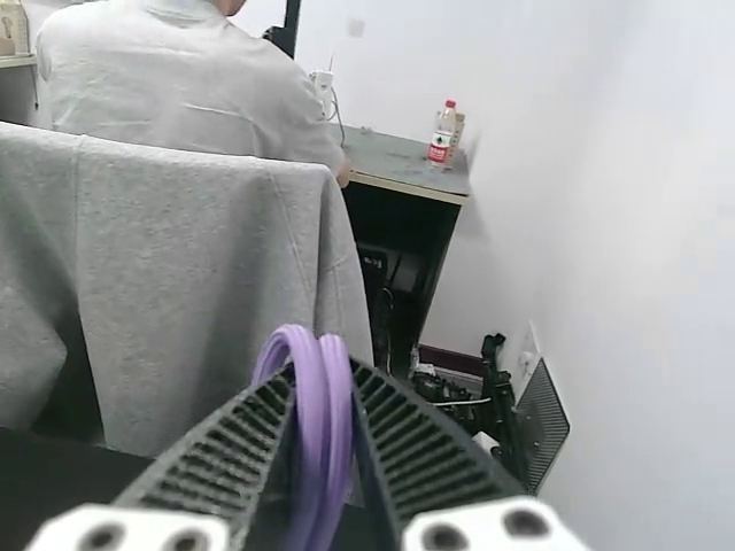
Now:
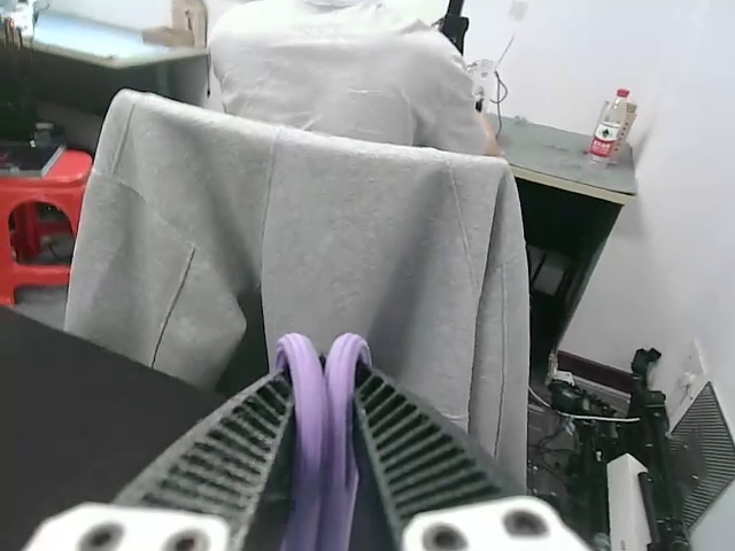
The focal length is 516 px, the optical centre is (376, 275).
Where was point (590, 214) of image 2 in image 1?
[435, 215]
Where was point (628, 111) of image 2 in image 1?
[457, 121]
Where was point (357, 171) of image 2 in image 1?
[172, 181]
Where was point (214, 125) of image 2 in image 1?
[3, 136]
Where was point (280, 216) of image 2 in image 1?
[91, 232]
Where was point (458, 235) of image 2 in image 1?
[288, 241]
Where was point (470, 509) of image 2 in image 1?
on the gripper
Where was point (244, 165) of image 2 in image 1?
[42, 180]
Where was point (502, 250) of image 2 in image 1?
[333, 253]
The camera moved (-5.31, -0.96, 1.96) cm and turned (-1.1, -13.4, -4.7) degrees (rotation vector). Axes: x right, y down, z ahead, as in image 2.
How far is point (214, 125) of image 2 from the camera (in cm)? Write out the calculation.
In image 1: (3, 136)
Lens distortion: small
With the camera's turn undone = (3, 136) rotated by (1.1, 13.4, 4.7) degrees = (172, 121)
Disparity in x = 172 - 214 = -42 px
Pixels from centre = 172 - 376 = -204 px
Depth = (focal length × move right - pixels from centre × move ahead) / disparity = (516 × (-5.31) - (-204) × 1.96) / (-42) = (-2739.96 - (-399.84)) / (-42) = -2340.12 / (-42) = 55.7 cm
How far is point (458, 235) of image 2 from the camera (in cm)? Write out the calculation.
In image 1: (288, 241)
Lens distortion: small
With the camera's turn undone = (288, 241) rotated by (1.1, 13.4, 4.7) degrees = (413, 229)
Disparity in x = 413 - 458 = -45 px
Pixels from centre = 413 - 376 = 37 px
Depth = (focal length × move right - pixels from centre × move ahead) / disparity = (516 × (-5.31) - 37 × 1.96) / (-45) = (-2739.96 - 72.52) / (-45) = -2812.48 / (-45) = 62.5 cm
